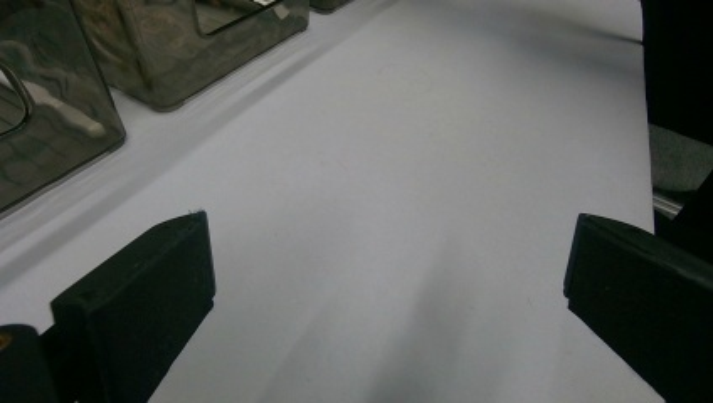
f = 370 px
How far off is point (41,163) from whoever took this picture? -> approximately 15.7 cm
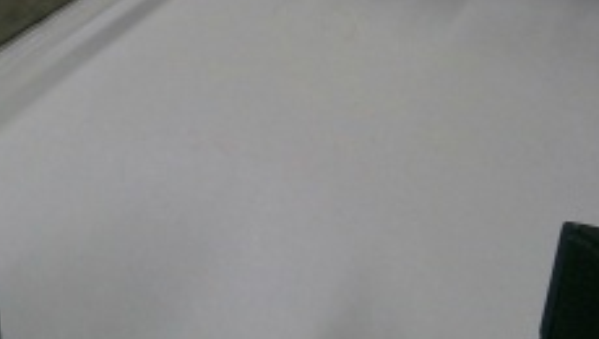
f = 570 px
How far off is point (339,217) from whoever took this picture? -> approximately 19.7 cm
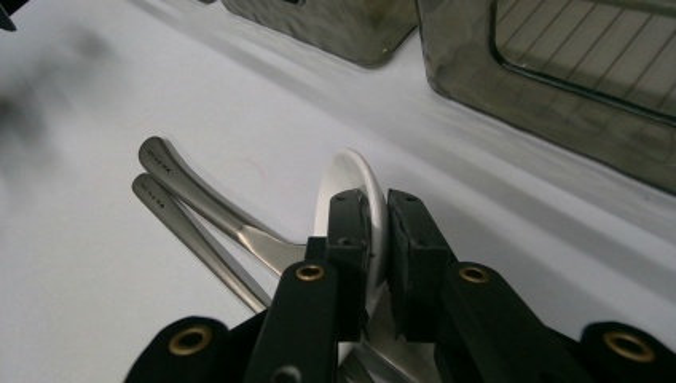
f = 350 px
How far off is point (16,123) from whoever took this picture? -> approximately 29.0 cm
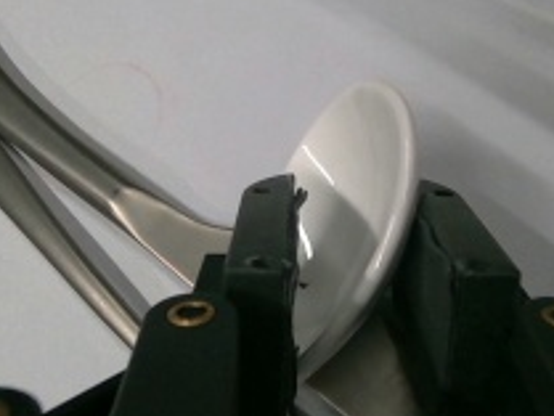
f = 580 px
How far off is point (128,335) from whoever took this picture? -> approximately 11.8 cm
